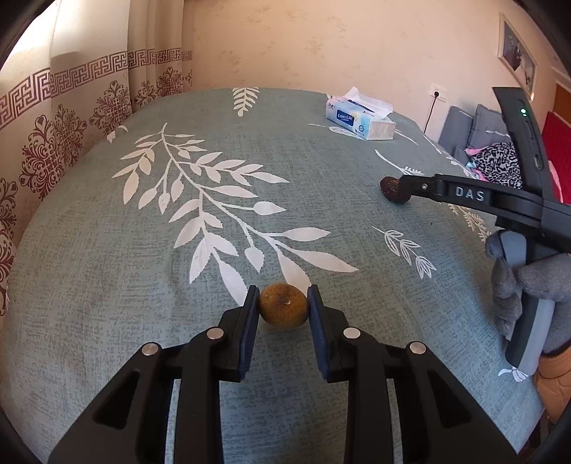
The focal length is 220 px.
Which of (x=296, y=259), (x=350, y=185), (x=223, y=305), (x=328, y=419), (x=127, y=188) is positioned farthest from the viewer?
(x=350, y=185)

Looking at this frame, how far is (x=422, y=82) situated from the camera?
3.106 feet

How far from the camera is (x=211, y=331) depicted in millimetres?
77

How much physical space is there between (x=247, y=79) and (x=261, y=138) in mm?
896

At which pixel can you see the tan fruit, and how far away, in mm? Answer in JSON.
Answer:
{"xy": [283, 309], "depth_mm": 105}

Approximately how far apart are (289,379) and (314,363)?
1.8cm

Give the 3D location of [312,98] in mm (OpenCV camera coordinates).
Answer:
(73, -339, 463)

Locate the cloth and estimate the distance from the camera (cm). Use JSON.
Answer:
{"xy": [107, 286], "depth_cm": 12.1}

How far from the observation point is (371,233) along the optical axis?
0.20 meters

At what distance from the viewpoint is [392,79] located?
0.95 meters

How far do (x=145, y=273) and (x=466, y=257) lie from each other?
1.050 ft

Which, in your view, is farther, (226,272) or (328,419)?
(226,272)

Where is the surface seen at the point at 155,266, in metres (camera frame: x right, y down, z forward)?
(-0.096, 0.023, 0.144)

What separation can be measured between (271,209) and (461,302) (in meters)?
0.20

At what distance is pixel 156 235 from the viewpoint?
0.537ft

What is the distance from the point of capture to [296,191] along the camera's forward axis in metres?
0.23

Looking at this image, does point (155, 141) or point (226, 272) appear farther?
point (155, 141)

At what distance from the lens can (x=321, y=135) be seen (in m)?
0.33

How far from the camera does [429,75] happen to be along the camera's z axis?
0.90 meters
